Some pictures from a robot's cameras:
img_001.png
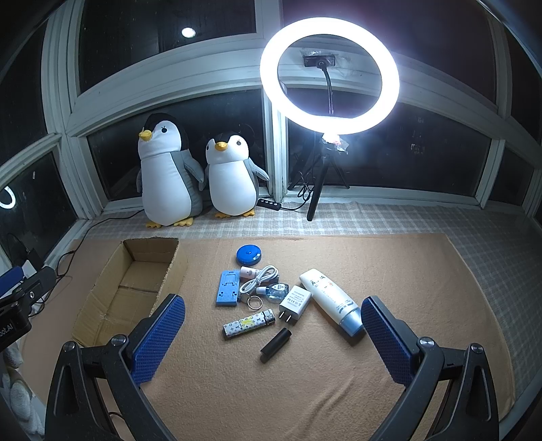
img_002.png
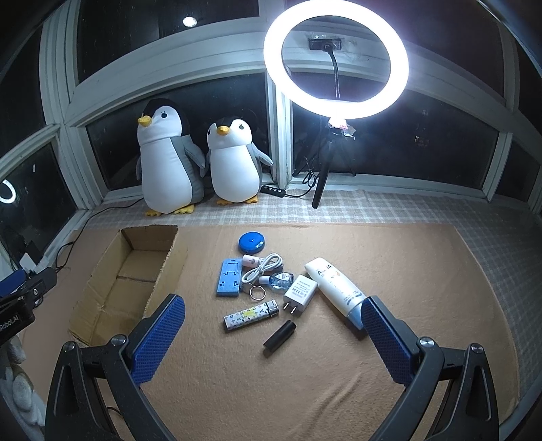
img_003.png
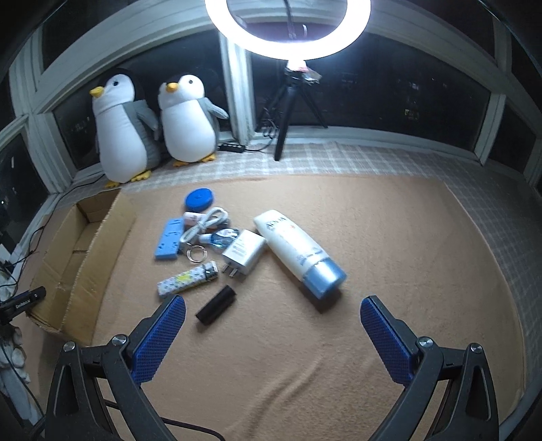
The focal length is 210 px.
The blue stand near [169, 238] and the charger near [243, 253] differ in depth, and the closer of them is the charger.
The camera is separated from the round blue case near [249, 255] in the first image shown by 16.2in.
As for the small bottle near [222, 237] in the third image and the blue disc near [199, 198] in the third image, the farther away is the blue disc.
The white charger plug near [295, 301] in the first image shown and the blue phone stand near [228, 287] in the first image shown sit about 4.9in from each other.
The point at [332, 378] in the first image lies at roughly 9.3in from the camera.
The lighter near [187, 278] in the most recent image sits 9.3in from the camera.
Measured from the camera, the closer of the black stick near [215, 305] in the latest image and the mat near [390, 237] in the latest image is the black stick.
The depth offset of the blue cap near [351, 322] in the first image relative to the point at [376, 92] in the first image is -3.8in.
